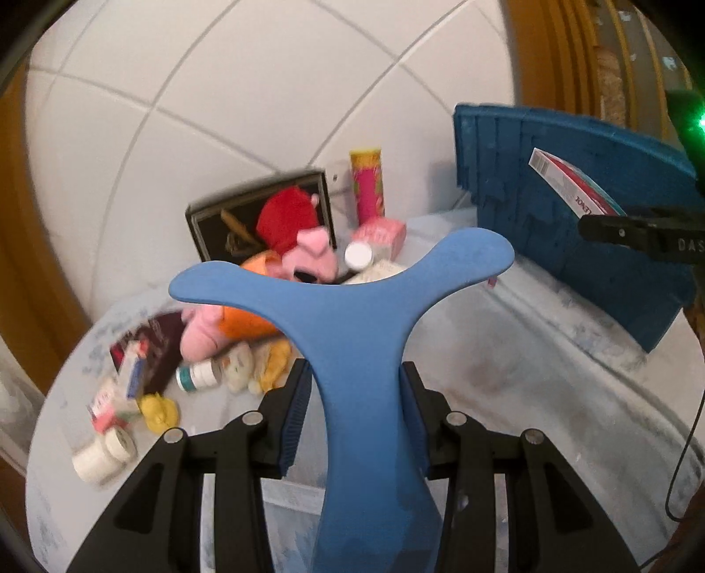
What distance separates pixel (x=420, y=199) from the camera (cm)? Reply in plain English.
In this image, the depth of pixel (x=420, y=199) is roughly 71.1 centimetres.
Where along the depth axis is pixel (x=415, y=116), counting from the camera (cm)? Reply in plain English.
The camera depth at pixel (x=415, y=116) is 57.5 centimetres.
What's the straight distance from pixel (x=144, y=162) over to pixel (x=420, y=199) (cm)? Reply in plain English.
Pixel (x=420, y=199) lies at a distance from pixel (x=144, y=162) of about 72.8 centimetres.
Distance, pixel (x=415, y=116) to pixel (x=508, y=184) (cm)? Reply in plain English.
The actual distance between pixel (x=415, y=116) and pixel (x=508, y=184) is close to 33.7 centimetres.
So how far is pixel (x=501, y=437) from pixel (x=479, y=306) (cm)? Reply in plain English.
The straight-line distance between pixel (x=501, y=437) and pixel (x=479, y=306) is 35.0 centimetres.
